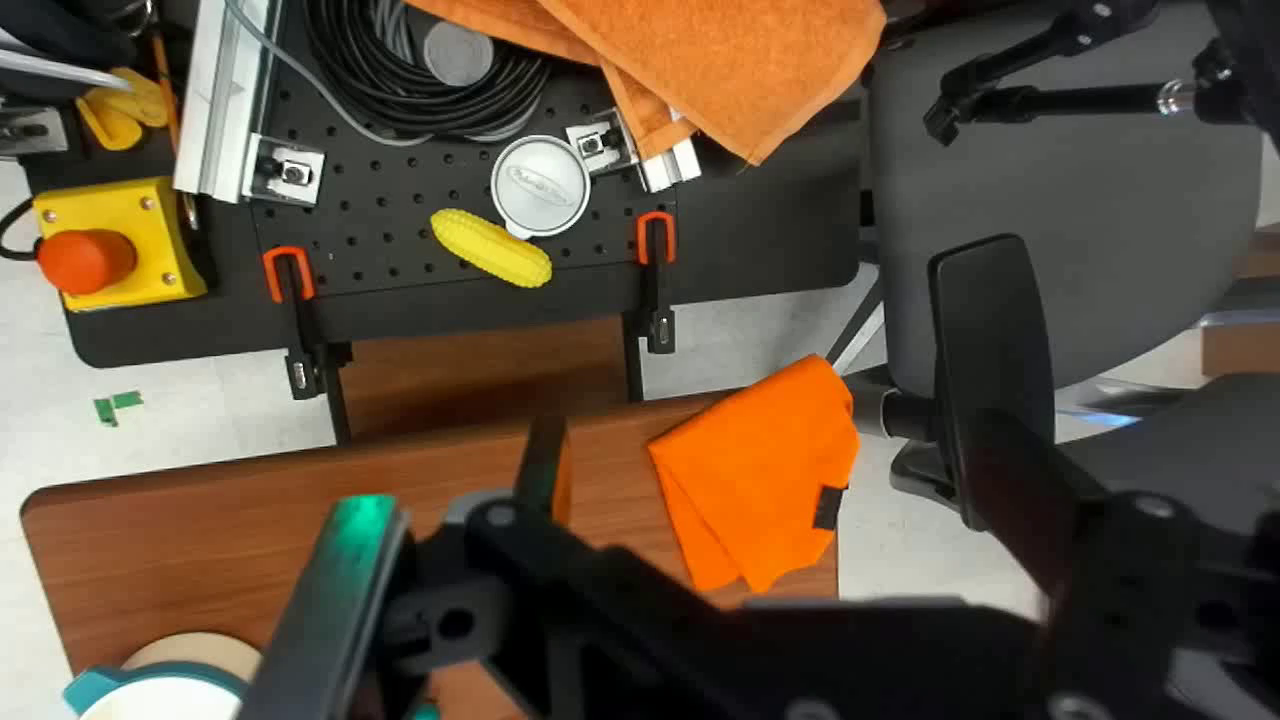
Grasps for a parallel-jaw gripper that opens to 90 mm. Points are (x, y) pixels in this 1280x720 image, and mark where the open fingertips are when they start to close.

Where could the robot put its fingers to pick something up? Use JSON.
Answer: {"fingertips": [[632, 284], [678, 282]]}

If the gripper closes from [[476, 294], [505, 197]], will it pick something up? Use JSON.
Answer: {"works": false, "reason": "blocked"}

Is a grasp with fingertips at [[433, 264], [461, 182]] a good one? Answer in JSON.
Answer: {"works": true}

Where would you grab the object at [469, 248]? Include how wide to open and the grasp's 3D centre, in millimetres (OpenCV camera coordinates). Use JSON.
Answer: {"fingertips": [[471, 197], [509, 294]], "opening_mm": 75, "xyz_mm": [-110, -85, 539]}

